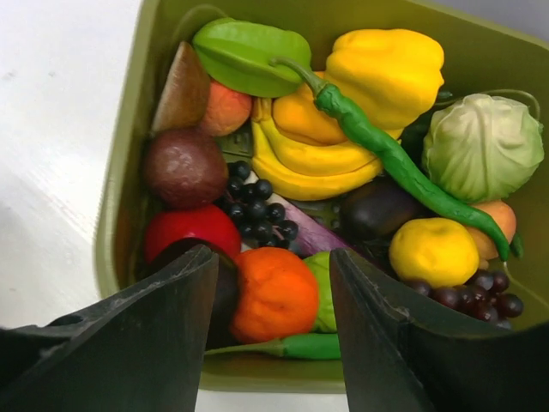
What's the depth of point <45, 294> in this frame (centimeters)? Depth: 31.4 centimeters.
distance from point <45, 294> to point <334, 329> (centimeters)? Just about 24.3 centimeters.
Find the depth of point <504, 128>. (Unit: centimeters) Estimated at 29.4 centimeters.
distance from camera to point <416, 107> (centimeters)? Roughly 28.3 centimeters from the viewpoint.
How much is the distance from point <416, 107> to point <504, 128> (centimeters)? ~7.8 centimeters
At what distance from the camera does point <334, 329> appear (centimeters)? Somewhere near 26.3 centimeters.
Straight-line distance, point <522, 68> to point <286, 161> (centimeters)? Roughly 23.1 centimeters.
